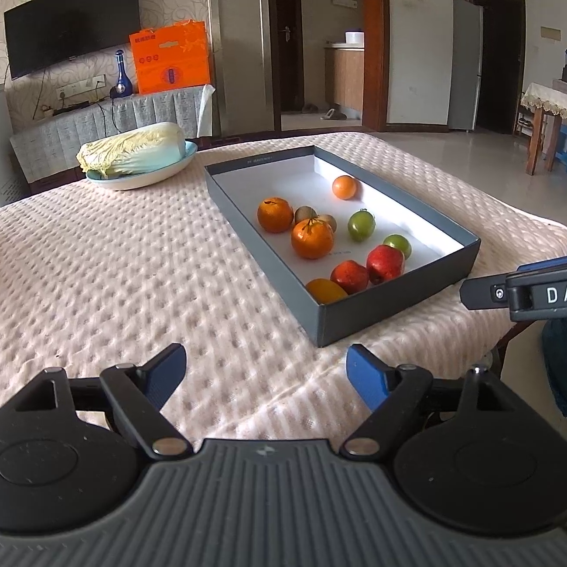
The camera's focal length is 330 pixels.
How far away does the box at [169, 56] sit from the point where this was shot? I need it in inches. 55.0
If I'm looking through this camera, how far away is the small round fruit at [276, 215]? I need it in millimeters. 326
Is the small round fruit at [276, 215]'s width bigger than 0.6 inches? yes
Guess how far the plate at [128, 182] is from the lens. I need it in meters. 0.454
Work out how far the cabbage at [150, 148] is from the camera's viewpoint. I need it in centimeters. 47.8
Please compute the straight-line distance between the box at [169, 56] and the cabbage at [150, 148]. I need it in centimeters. 136.6
